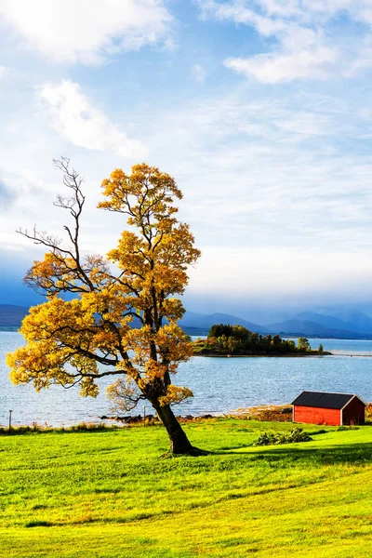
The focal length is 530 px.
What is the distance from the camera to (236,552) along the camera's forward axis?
13.8 m

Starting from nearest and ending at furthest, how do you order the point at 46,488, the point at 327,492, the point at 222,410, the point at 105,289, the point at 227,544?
the point at 227,544
the point at 327,492
the point at 46,488
the point at 105,289
the point at 222,410

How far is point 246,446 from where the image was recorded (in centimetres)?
3725

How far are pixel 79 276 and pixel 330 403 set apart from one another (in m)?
39.1

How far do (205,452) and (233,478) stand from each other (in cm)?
799

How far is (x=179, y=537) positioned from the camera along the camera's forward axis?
631 inches

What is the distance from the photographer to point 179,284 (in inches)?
1192

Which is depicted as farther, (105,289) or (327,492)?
(105,289)

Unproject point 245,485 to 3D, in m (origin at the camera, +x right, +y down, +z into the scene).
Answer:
(2.64, 9.25, 23.58)

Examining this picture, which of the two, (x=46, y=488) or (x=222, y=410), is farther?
(x=222, y=410)

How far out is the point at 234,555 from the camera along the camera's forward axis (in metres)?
13.6

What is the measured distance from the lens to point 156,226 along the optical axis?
106 ft

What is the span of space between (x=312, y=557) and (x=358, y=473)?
1219 centimetres

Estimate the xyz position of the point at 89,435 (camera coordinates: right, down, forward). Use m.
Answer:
(-8.65, 14.08, 47.38)

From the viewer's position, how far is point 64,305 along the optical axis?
29250mm

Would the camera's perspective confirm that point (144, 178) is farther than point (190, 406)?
No

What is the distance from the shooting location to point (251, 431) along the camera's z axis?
157 ft

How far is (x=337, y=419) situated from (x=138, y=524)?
44.6 m

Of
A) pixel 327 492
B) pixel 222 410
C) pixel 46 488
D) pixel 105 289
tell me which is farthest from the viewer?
pixel 222 410

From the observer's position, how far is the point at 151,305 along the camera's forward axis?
104ft

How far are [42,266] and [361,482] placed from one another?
19824 millimetres

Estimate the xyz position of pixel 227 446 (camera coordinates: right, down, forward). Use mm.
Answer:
(2885, 11700, 36750)

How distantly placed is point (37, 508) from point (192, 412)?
2098 inches
